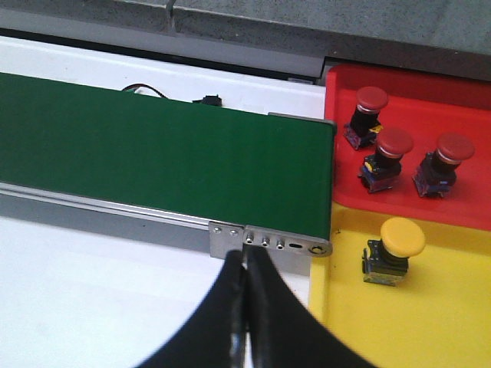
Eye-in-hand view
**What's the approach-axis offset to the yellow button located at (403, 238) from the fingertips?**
about 0.194m

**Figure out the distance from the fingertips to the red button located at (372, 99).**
about 0.379m

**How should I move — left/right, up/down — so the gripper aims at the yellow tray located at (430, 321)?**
right 0.175m, down 0.188m

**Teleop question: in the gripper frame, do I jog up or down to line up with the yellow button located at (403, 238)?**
down

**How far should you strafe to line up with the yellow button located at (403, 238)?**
right 0.135m

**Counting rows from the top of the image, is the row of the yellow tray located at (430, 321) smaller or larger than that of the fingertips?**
larger

